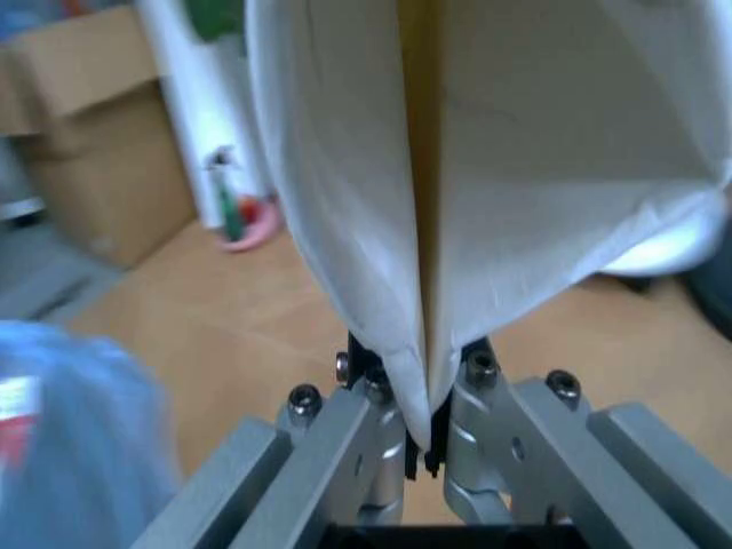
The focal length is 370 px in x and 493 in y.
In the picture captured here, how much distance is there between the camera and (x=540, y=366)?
691mm

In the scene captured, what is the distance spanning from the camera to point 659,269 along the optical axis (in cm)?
68.8

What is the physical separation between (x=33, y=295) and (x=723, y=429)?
161.3 centimetres

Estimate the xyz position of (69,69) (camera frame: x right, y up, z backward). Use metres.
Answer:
(-0.800, 0.424, -0.996)

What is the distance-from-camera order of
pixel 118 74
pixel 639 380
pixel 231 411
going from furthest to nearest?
pixel 118 74 → pixel 231 411 → pixel 639 380

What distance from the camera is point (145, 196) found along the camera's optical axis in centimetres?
124.2

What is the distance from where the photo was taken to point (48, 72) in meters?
0.965

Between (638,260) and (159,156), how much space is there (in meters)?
1.379

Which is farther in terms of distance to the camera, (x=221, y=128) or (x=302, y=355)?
(x=221, y=128)

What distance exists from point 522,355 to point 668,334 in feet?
0.874

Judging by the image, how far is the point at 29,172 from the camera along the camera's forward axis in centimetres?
125.2

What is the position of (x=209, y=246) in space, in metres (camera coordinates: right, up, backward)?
(-0.513, 0.075, -1.240)

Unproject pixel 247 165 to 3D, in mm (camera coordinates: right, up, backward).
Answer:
(-387, 282, -1246)

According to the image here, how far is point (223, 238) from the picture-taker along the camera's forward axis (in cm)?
119.3

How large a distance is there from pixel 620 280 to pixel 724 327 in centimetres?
17.8

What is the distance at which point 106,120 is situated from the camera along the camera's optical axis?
1.114 metres

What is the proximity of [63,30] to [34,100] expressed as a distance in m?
0.163

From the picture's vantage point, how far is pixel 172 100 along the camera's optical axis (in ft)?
3.821

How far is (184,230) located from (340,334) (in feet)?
2.733

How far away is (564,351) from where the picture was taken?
699 millimetres

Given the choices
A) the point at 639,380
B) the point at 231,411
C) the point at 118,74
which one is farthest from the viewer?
the point at 118,74

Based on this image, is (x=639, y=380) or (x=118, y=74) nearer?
(x=639, y=380)

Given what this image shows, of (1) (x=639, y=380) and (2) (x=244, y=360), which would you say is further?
(2) (x=244, y=360)
